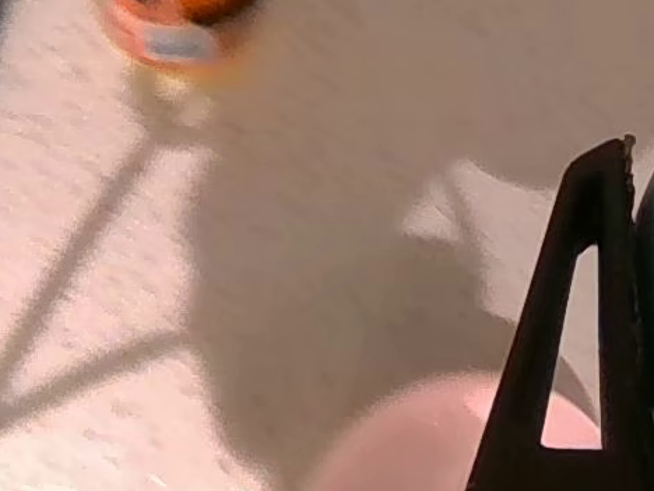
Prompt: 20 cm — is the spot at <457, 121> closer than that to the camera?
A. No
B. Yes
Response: A.

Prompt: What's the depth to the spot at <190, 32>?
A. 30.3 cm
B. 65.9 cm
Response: A.

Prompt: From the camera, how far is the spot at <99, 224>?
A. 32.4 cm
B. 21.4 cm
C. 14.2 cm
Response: A.

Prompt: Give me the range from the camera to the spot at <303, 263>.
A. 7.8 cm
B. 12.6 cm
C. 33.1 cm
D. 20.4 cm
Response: C.

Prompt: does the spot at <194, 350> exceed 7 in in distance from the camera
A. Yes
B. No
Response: A.

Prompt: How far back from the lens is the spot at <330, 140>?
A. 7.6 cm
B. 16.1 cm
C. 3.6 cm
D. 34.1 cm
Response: D.

